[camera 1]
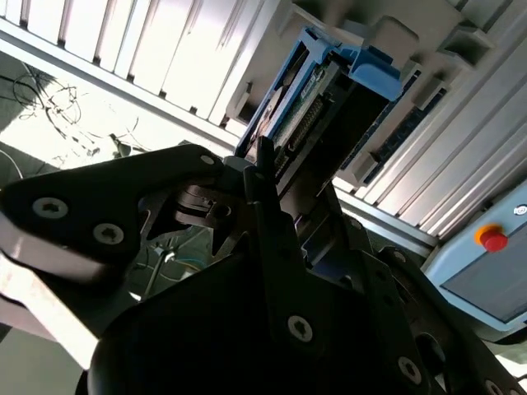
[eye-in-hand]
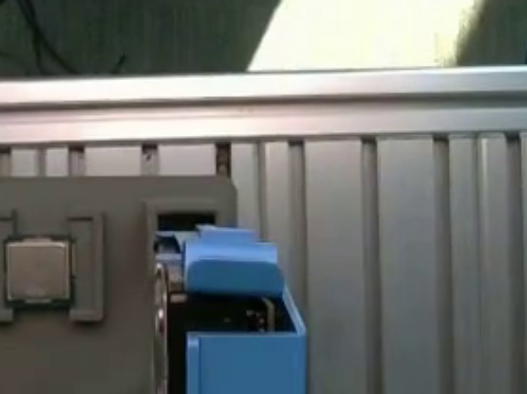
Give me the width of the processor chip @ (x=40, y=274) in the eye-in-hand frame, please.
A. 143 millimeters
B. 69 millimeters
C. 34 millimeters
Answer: C. 34 millimeters
